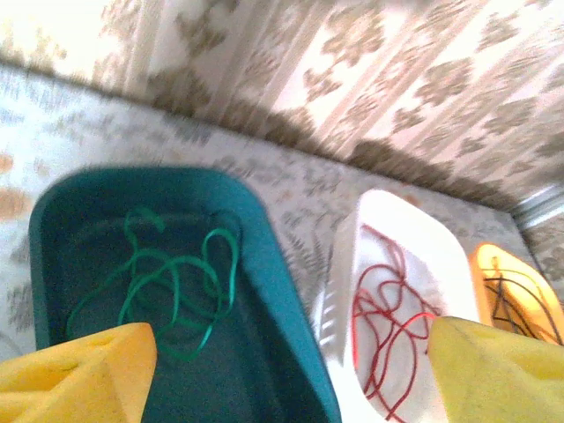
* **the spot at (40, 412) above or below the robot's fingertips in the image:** below
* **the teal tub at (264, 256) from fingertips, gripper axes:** left 1.9 cm, then down 8.7 cm, then forward 17.3 cm
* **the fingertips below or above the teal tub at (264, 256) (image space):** below
